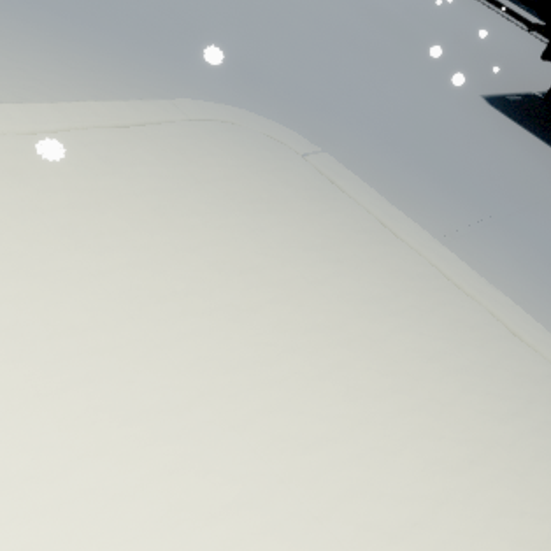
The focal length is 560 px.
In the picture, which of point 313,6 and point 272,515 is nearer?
point 272,515

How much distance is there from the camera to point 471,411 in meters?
3.49

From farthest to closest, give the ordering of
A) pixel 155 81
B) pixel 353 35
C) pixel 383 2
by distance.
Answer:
pixel 383 2 → pixel 353 35 → pixel 155 81

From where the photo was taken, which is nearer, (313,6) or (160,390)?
(160,390)

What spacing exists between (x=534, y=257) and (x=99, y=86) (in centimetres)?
481

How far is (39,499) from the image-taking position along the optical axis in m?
2.47

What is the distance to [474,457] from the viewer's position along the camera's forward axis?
322 centimetres

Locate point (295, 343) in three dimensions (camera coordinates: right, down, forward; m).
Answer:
(0.14, 0.44, 3.56)

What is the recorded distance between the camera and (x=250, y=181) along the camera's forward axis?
192 inches

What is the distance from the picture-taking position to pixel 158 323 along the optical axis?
3.39 m

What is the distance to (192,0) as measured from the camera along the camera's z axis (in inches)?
343

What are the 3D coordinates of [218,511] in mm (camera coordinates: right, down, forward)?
(-251, 1096, 2600)

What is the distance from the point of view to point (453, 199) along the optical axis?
6513 mm

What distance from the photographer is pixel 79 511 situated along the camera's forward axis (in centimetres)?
247

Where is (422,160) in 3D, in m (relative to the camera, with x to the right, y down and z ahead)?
(1.90, -1.46, 7.10)

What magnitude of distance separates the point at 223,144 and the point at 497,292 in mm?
2731

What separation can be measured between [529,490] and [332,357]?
147 centimetres

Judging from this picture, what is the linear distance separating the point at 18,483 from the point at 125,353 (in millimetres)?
843

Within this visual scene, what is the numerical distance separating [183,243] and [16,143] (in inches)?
53.5

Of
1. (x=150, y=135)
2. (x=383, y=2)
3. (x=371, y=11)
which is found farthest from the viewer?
(x=383, y=2)

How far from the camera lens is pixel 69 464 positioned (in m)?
2.61

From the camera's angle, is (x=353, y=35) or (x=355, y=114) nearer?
(x=355, y=114)

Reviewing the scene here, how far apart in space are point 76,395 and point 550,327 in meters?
4.17
